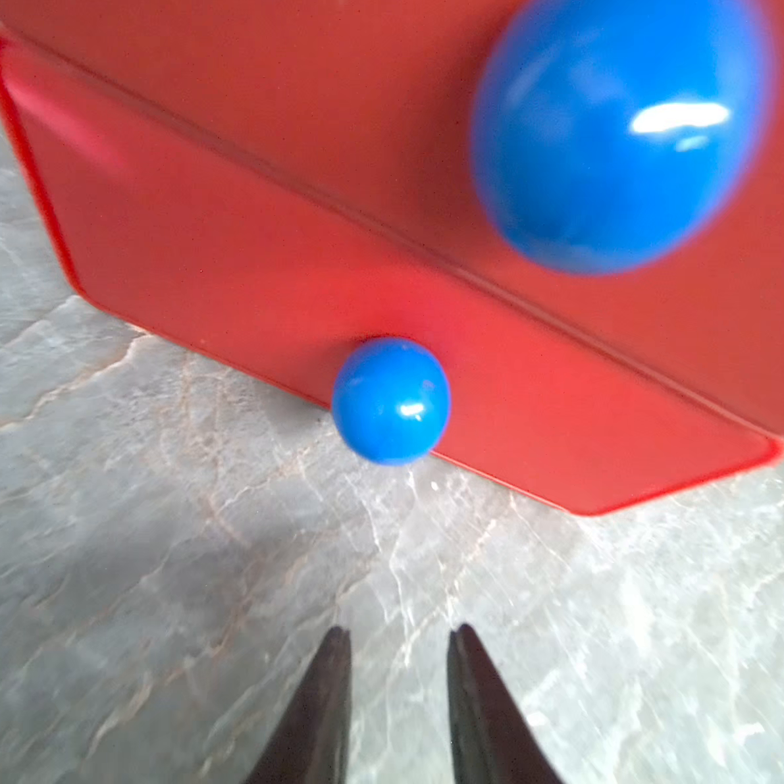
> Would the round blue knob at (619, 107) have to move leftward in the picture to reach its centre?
Yes.
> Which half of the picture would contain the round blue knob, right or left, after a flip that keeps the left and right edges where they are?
Right.
